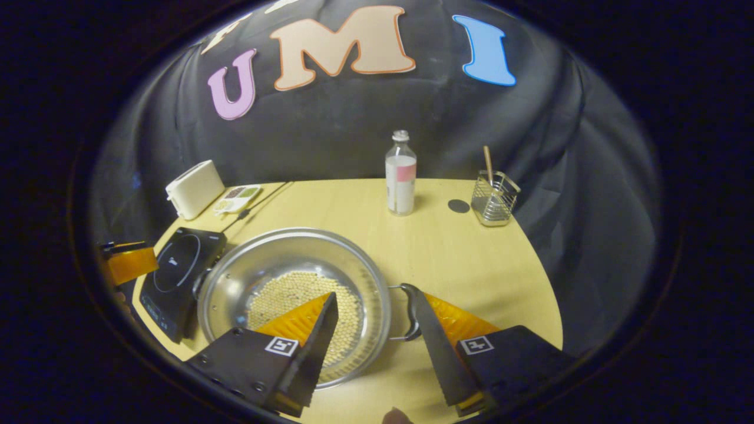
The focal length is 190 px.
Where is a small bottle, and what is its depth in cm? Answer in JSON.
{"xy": [399, 158], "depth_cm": 34.0}
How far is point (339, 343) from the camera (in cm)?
19.7
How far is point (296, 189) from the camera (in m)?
0.560
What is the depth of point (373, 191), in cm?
51.3
